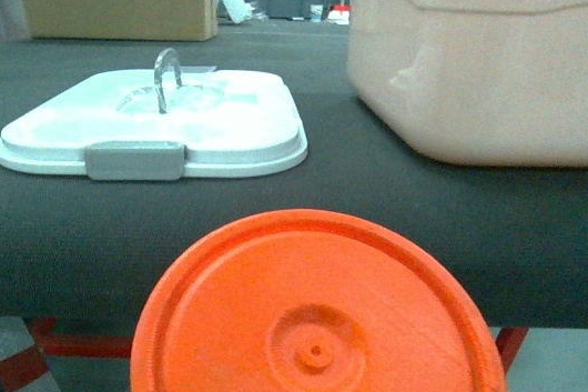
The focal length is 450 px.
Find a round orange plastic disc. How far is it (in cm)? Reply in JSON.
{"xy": [317, 377], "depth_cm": 6.3}
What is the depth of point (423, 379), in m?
0.06
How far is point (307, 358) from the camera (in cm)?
6.3
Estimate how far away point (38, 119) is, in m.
0.35
